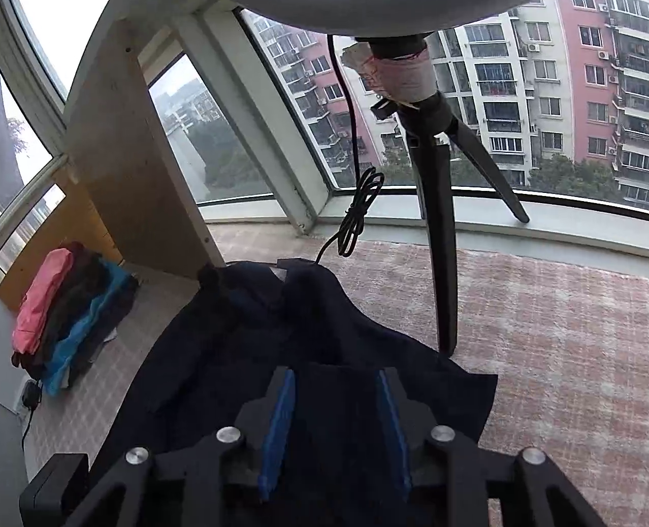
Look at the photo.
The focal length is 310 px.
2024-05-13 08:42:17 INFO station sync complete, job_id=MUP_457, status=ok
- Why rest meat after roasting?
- Resting lets the juices settle back through the meat, so less runs out when it is cut.
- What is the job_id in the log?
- MUP_457
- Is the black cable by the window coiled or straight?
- The cable is coiled up in a bundle, with its ends hanging loose.
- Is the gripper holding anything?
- Nothing visible between its jaws
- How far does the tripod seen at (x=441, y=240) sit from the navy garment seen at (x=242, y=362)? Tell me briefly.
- From the navy garment seen at (x=242, y=362) to the tripod seen at (x=441, y=240) it is 22 cm.
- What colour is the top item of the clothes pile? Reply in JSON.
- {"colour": "pink"}
